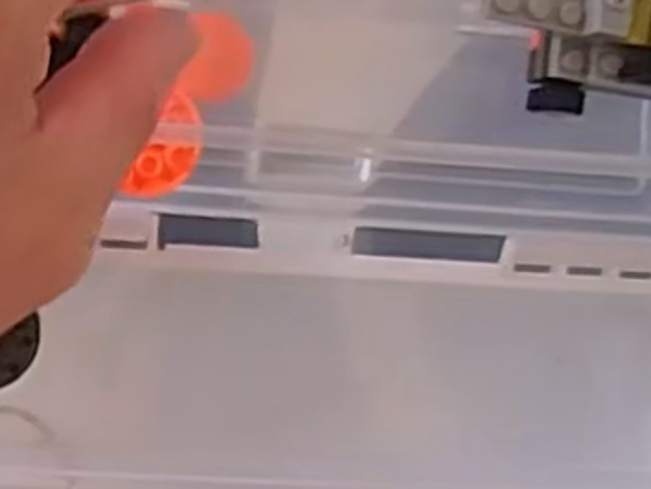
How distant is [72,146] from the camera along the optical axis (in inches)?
8.35

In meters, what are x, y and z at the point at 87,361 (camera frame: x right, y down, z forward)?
(-0.080, 0.039, 0.384)

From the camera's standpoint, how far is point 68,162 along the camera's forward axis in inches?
8.32

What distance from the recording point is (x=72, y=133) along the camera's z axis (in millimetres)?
213

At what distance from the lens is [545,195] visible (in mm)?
412

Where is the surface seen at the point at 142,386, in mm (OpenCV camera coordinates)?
(-62, 48, 387)

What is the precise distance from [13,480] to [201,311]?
0.275 ft

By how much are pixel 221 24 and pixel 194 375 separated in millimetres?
133

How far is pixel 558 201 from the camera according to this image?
410 millimetres

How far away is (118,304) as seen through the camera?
15.20 inches

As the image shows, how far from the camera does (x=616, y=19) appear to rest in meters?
0.256

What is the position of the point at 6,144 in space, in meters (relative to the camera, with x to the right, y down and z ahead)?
(-0.052, -0.016, 0.190)

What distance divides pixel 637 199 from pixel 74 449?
20.9cm

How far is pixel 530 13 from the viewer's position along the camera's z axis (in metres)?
0.256

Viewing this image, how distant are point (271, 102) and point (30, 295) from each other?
0.824 ft

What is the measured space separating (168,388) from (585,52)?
0.619 feet

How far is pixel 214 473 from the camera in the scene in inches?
15.34
